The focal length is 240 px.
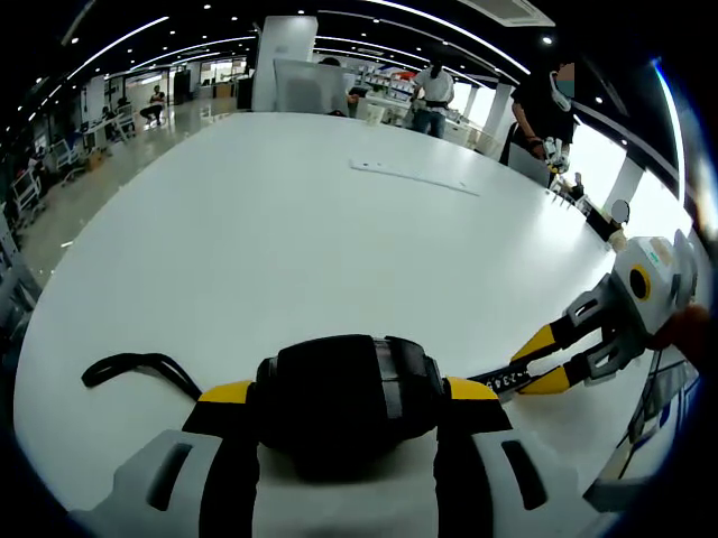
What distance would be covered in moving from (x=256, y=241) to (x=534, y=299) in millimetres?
366

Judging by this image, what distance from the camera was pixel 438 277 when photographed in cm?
25.1

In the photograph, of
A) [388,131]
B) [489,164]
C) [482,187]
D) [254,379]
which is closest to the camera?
[254,379]

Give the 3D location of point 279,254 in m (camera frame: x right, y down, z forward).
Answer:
(-0.075, -0.019, 0.231)

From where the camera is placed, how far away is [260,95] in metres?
3.489

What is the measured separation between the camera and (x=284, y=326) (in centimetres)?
17.8

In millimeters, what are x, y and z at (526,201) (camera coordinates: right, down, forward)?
(583, -245, 620)

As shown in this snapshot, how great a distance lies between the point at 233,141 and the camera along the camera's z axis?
0.474m

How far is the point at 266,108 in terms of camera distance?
3.699 m

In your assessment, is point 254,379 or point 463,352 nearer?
point 254,379

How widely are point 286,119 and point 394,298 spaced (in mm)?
822

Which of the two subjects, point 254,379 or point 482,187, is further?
point 482,187

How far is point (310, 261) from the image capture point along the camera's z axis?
0.231m

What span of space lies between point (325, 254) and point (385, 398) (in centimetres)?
18.6

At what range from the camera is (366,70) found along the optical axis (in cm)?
410.1

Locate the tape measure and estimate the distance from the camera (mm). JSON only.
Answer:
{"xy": [346, 395], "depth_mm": 71}

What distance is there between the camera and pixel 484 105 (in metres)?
4.136

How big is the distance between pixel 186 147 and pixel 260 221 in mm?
457
